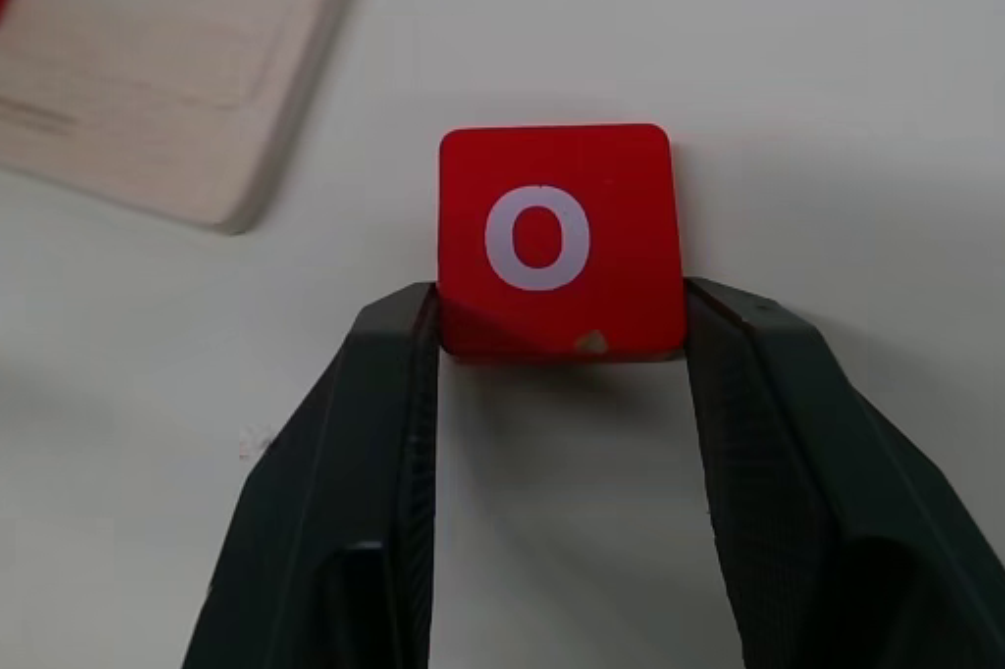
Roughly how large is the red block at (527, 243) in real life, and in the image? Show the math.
True size ≈ 3.0 cm
Endpoints: (437, 246), (679, 240)
Size in the image = √((679 − 437)² + (246 − 240)²) = 242 px
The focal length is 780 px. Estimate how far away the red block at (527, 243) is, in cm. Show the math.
Distance = focal length × true size / size in the image = 780 × 3.0 / 242 = 9.7 cm
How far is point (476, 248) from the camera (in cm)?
9.8
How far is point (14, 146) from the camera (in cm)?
13.1
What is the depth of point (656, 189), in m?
0.100
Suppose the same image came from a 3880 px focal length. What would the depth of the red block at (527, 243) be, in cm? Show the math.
Distance = focal length × true size / size in the image = 3880 × 3.0 / 242 = 48.1 cm
